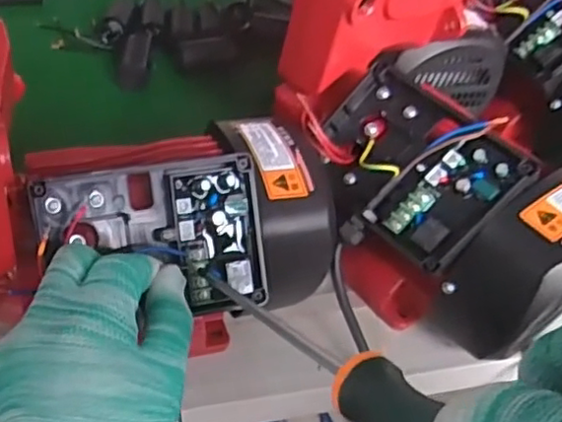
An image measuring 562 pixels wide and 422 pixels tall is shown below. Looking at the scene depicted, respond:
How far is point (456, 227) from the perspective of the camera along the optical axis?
405mm

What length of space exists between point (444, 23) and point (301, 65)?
114 mm

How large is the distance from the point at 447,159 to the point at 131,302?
0.771ft

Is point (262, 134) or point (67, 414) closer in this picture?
point (67, 414)

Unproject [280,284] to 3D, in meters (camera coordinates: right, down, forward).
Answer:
(-0.002, 0.045, 0.377)

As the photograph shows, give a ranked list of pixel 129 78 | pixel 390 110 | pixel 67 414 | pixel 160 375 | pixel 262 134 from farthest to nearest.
pixel 129 78, pixel 390 110, pixel 262 134, pixel 160 375, pixel 67 414

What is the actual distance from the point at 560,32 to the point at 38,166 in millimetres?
456

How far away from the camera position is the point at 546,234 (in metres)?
0.392

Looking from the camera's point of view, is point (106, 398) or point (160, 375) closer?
point (106, 398)

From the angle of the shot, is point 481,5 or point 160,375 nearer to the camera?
point 160,375

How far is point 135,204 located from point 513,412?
25.1 cm

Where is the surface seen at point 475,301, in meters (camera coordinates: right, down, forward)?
(0.118, 0.059, 0.416)

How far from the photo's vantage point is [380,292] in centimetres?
47.3

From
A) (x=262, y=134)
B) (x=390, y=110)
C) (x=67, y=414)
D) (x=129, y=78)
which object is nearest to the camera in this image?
(x=67, y=414)

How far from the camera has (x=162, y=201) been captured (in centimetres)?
34.6

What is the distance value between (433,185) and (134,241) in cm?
19.2

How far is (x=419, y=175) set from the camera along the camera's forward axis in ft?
1.385

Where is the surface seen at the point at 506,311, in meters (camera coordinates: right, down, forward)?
(0.132, 0.063, 0.402)

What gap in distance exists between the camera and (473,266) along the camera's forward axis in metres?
0.413

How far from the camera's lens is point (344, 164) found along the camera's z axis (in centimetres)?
45.1

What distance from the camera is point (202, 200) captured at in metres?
0.343

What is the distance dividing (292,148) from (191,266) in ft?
0.336

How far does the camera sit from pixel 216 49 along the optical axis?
2.080 ft
